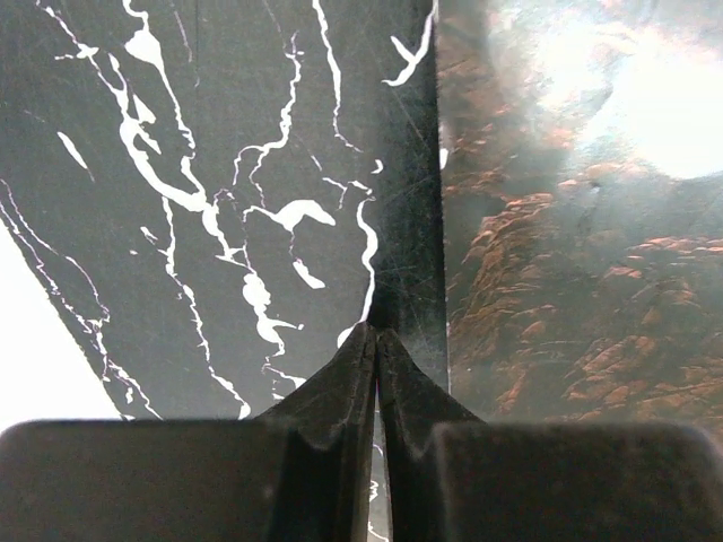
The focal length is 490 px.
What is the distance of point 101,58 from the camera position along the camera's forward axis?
0.368 ft

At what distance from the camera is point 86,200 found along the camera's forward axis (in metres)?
0.140

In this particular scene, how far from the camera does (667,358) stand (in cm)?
12.7

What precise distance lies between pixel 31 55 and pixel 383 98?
83 mm

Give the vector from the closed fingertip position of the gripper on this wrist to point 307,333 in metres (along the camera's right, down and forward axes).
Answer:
(-0.022, 0.001, 0.006)

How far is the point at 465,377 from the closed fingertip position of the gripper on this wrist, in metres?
0.031

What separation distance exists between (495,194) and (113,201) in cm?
10.3

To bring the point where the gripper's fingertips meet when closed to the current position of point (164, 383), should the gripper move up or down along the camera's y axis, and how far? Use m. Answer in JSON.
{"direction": "down", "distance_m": 0.024}

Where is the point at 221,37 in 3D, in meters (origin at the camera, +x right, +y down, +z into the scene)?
(-0.029, -0.049, 0.103)

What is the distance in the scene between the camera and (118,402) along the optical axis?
0.209 metres

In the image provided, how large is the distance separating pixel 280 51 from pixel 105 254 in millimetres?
90

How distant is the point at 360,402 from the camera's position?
88mm

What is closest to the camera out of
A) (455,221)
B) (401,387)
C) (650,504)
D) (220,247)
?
(650,504)

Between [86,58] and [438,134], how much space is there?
0.082 metres

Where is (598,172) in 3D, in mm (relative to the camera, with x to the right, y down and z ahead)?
(49, -21, 99)

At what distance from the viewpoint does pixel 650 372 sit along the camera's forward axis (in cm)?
13.1

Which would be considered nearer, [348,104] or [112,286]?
[348,104]

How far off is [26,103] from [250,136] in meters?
0.058

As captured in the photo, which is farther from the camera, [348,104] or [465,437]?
[348,104]

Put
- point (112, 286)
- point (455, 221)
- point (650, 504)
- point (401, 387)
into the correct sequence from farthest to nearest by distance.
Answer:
1. point (112, 286)
2. point (455, 221)
3. point (401, 387)
4. point (650, 504)

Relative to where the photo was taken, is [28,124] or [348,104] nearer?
[348,104]

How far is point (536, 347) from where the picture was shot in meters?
0.136

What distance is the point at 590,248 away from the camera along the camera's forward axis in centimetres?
11.1

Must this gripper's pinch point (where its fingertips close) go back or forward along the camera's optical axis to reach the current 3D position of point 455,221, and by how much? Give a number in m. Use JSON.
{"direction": "back", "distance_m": 0.034}

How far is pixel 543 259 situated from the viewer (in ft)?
0.381

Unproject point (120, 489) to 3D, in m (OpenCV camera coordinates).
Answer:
(-0.015, 0.014, 0.031)
